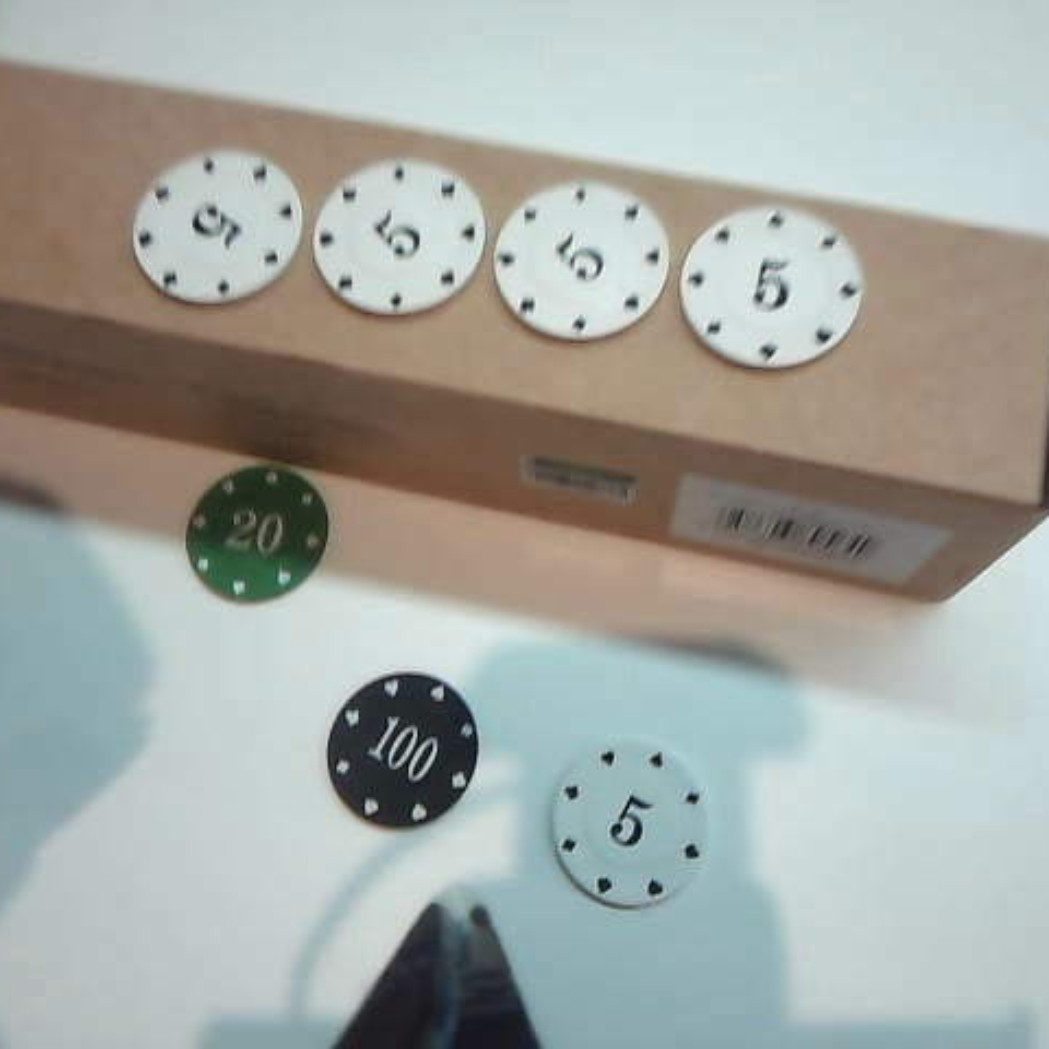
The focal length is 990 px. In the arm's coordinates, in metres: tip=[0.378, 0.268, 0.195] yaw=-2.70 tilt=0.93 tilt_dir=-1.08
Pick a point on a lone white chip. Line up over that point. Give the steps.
Lone white chip: pixel (632, 822)
Where the gripper would land: (555, 914)
Offset right in the image ≈ 0.019 m
Offset up in the image ≈ 0.021 m
Image right, in the arm's axes = (cos(yaw), sin(yaw)) = (cos(-2.70), sin(-2.70)) = (-0.904, -0.427)
Image up, in the arm's axes = (-sin(yaw), cos(yaw)) = (0.427, -0.904)
Move = offset right × image right + offset up × image up = 0.019 × (-0.904, -0.427) + 0.021 × (0.427, -0.904) = (-0.008, -0.027) m
New position = tip + move = (0.378, 0.268) + (-0.008, -0.027) = (0.370, 0.241) m
Length of the move = √((-0.008)² + (-0.027)²) = 0.028 m
Lined up before moving (within 0.02 m)? 0.028 ≥ 0.02, so no
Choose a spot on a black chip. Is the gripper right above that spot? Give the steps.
Black chip: pixel (403, 746)
Where the gripper would land: (555, 914)
Offset right in the image ≈ -0.039 m
Offset up in the image ≈ 0.038 m
Image right, in the arm's axes = (cos(yaw), sin(yaw)) = (cos(-2.70), sin(-2.70)) = (-0.904, -0.427)
Image up, in the arm's axes = (-sin(yaw), cos(yaw)) = (0.427, -0.904)
Move = offset right × image right + offset up × image up = -0.039 × (-0.904, -0.427) + 0.038 × (0.427, -0.904) = (0.051, -0.018) m
New position = tip + move = (0.378, 0.268) + (0.051, -0.018) = (0.429, 0.250) m
Length of the move = √(0.051² + (-0.018)²) = 0.054 m
Lined up (within 0.02 m)? 0.054 ≥ 0.02, so no
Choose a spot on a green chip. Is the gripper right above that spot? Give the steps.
Green chip: pixel (256, 532)
Where the gripper would land: (555, 914)
Offset right in the image ≈ -0.083 m
Offset up in the image ≈ 0.096 m
Image right, in the arm's axes = (cos(yaw), sin(yaw)) = (cos(-2.70), sin(-2.70)) = (-0.904, -0.427)
Image up, in the arm's axes = (-sin(yaw), cos(yaw)) = (0.427, -0.904)
Move = offset right × image right + offset up × image up = -0.083 × (-0.904, -0.427) + 0.096 × (0.427, -0.904) = (0.116, -0.051) m
New position = tip + move = (0.378, 0.268) + (0.116, -0.051) = (0.494, 0.217) m
Length of the move = √(0.116² + (-0.051)²) = 0.127 m
Lined up (within 0.02 m)? 0.127 ≥ 0.02, so no
